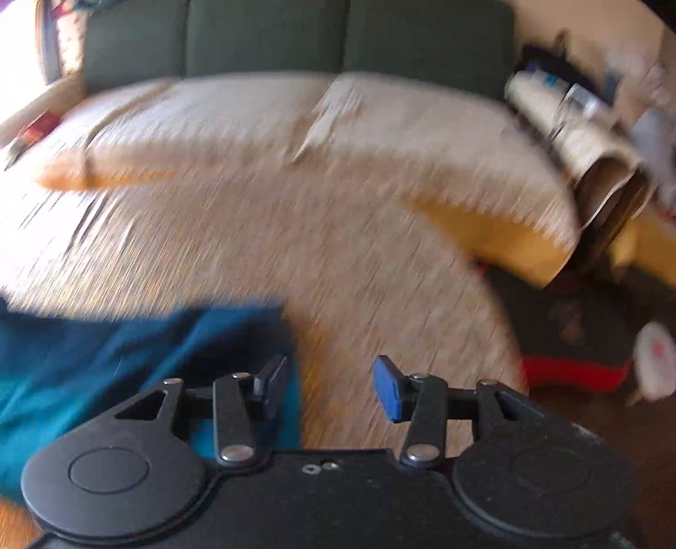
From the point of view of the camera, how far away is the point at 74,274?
275 millimetres

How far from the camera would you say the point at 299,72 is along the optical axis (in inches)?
36.68

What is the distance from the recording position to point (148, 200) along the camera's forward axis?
0.357 m

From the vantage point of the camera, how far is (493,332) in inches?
10.74

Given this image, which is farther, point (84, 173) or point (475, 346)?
point (84, 173)

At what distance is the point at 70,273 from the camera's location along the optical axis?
0.276 m

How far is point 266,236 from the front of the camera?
0.325 metres

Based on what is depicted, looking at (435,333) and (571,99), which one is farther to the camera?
(571,99)

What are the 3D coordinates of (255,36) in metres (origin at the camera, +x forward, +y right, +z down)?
(0.836, -0.292, -0.937)

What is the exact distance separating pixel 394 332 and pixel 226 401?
0.205 m

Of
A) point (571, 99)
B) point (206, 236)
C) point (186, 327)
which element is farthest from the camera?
point (571, 99)

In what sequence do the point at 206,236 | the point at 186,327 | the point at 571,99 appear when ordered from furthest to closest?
1. the point at 571,99
2. the point at 206,236
3. the point at 186,327

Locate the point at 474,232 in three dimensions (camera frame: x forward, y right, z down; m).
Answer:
(0.705, 0.342, -0.143)

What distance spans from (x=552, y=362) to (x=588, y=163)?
489 mm

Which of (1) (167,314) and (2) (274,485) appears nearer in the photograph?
(2) (274,485)

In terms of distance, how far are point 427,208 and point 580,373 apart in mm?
594

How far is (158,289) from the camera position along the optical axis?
0.899 feet

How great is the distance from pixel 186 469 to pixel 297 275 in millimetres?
255

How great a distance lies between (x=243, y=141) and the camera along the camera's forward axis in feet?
1.962

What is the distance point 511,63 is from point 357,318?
1200 millimetres

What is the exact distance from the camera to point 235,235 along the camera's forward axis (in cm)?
32.4

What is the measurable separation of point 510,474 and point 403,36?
1218 millimetres

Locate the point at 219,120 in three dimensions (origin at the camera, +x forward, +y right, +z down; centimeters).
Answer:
(61.4, -26.9, -39.7)
